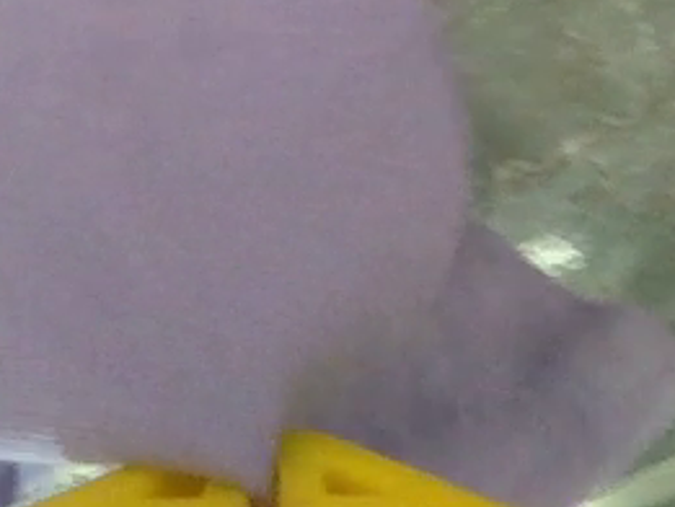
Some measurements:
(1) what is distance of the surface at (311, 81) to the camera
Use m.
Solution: 0.190
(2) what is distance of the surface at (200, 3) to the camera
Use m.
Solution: 0.189
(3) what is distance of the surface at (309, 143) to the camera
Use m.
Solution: 0.188
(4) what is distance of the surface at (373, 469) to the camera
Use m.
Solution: 0.086
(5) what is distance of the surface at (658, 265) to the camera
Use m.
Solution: 0.214
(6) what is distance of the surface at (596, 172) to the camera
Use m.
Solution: 0.207
